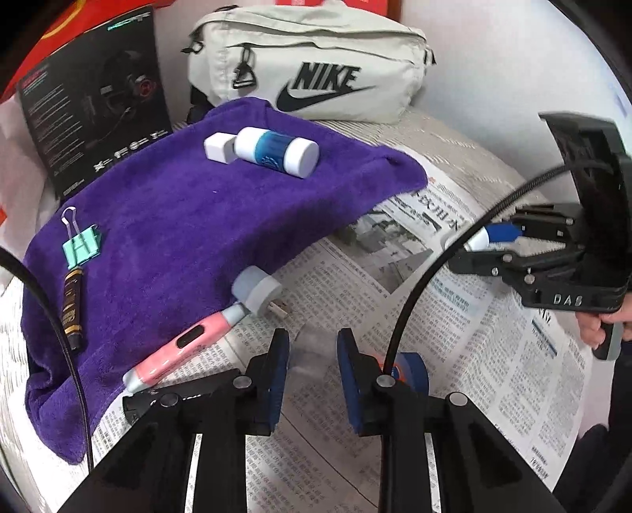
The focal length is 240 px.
Input: is point (402,308) nearer to camera compared to point (158,190)
True or false?
Output: True
Input: Would you say point (426,232) is behind point (293,334), depth-wise, from the camera's view? True or false?
Output: True
Input: depth of point (110,246)
(in centimeters)
Output: 16.0 cm
Input: Need to know the nearer one: point (328,162) or point (358,206).
Output: Point (358,206)
